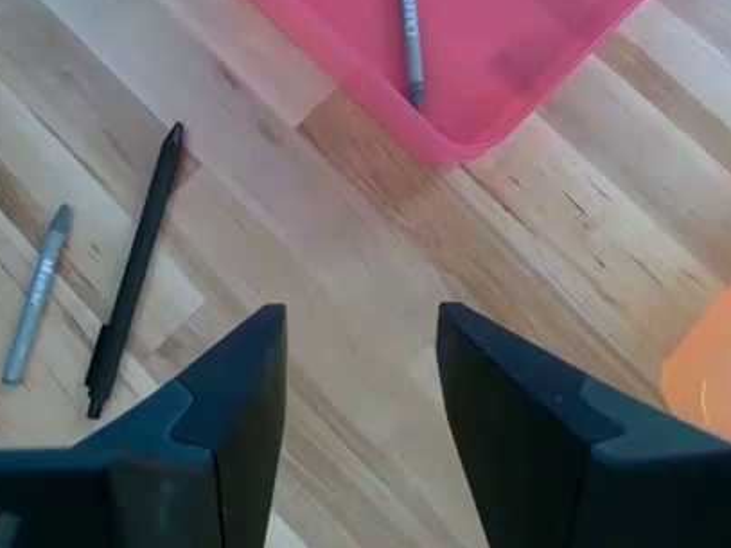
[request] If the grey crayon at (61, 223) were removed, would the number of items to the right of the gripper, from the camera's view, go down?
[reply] no
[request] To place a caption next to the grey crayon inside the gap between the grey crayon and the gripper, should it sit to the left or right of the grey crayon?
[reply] right
